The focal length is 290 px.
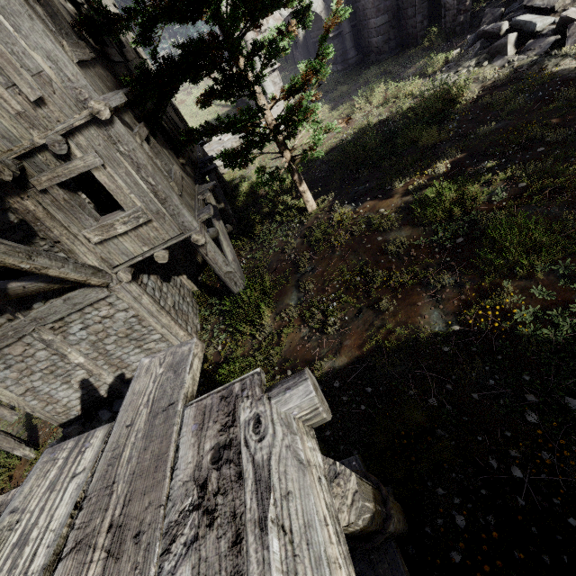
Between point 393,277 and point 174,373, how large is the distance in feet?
17.0

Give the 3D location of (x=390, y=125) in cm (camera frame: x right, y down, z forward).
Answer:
(385, -613, 1087)

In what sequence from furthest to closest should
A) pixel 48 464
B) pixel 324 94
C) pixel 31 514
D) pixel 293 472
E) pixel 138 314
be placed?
pixel 324 94, pixel 138 314, pixel 48 464, pixel 31 514, pixel 293 472

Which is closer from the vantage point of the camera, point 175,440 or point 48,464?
point 175,440

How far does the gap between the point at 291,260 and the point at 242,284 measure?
1.74 meters

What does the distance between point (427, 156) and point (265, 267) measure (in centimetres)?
583

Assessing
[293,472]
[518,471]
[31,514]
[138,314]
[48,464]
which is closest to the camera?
[293,472]

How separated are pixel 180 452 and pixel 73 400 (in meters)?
9.92

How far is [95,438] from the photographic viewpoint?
174cm

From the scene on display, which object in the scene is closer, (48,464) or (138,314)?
(48,464)

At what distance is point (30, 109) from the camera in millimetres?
4891

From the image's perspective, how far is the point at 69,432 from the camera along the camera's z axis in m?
8.63

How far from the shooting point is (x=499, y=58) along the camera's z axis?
9.45 meters

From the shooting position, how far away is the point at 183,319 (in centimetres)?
875

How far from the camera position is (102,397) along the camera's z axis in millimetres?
8984

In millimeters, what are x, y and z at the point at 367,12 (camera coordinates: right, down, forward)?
(4308, -14921, 15578)

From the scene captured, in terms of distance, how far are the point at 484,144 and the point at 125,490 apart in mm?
9118

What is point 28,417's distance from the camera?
11688mm

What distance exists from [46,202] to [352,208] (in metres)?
7.39

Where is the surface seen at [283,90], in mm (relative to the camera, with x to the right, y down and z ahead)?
(-102, -4965, 7238)

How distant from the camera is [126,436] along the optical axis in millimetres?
1618

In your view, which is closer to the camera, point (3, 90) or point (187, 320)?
point (3, 90)

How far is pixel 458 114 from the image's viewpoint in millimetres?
8633
